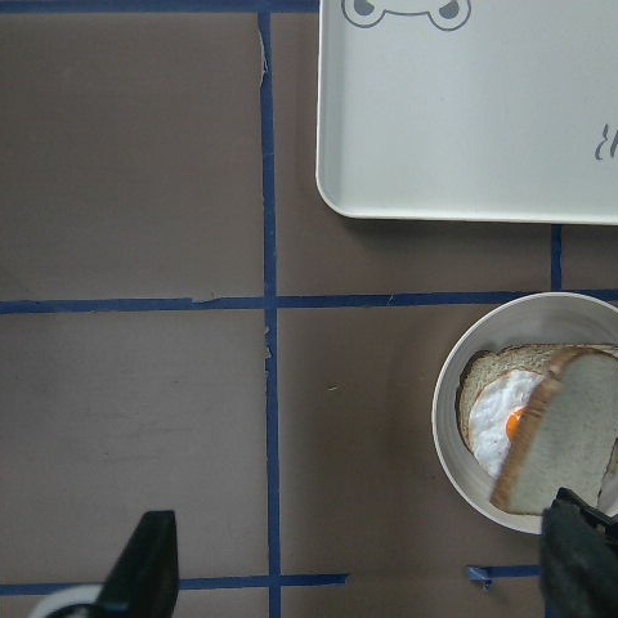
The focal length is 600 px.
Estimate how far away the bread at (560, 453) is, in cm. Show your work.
Physical span ≈ 14.0 cm
Edge pixels: (539, 513), (598, 349)
Span in the image = √((598 − 539)² + (513 − 349)²) = 174 px
Depth = focal length × physical span ÷ span in the image = 600 × 14.0 ÷ 174 = 48.3 cm
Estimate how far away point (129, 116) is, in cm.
48.5
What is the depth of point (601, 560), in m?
0.119
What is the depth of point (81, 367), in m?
0.496
